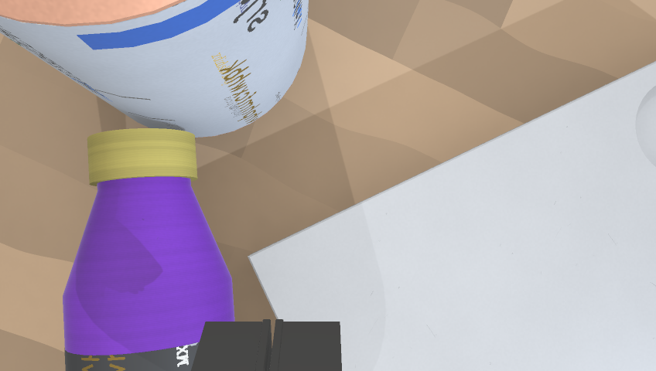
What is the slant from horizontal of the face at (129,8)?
45°

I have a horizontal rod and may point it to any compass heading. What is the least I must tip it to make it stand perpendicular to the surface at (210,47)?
0°

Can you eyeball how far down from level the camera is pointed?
85°

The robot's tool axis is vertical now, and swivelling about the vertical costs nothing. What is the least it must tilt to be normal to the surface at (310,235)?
0°

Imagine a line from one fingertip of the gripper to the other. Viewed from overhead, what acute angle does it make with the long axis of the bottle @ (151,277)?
85°

